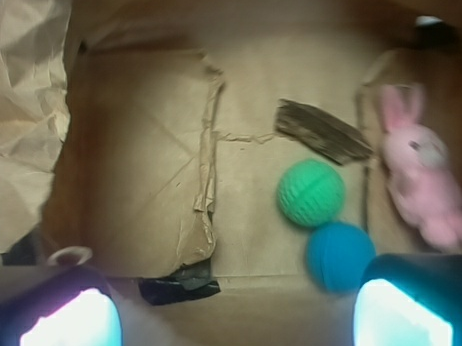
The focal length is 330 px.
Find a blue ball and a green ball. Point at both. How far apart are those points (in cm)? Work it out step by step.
Blue ball: at (338, 257), depth ~ 18.5 cm
Green ball: at (311, 194), depth ~ 18.6 cm
Gap across the image ~ 3.9 cm
Depth gap = 18.6 - 18.5 = 0.1 cm
Distance = sqrt(gap across the image**2 + depth gap**2) = sqrt(3.9**2 + 0.1**2) = 3.9 cm
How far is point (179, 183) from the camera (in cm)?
21.8
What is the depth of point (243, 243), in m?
0.215
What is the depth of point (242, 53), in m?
0.233
